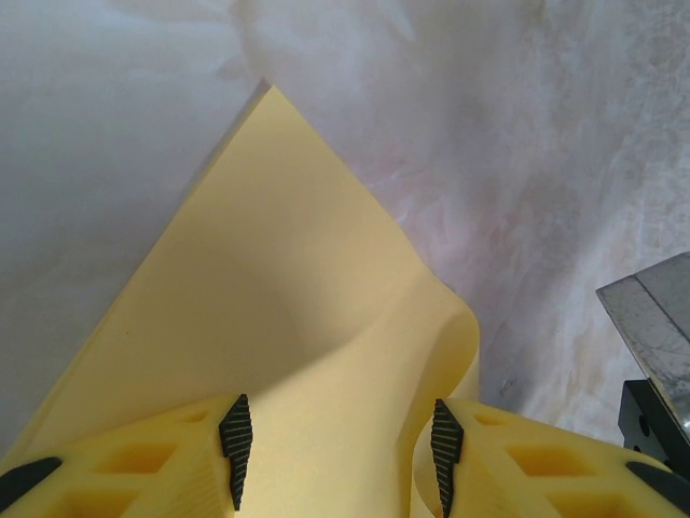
| larger camera distance the table located at (582, 216) or the spot at pixel (212, 324) | the table located at (582, 216) |
| depth margin the spot at pixel (559, 71) over the spot at pixel (222, 112) | 9.7 centimeters |
| viewer distance to the spot at pixel (264, 188) | 9.4 centimeters |
| camera distance the spot at pixel (374, 225) minus the spot at pixel (204, 302) | 3.0 centimeters |
| the table located at (582, 216)–the spot at pixel (559, 71) distance | 7.6 centimeters |
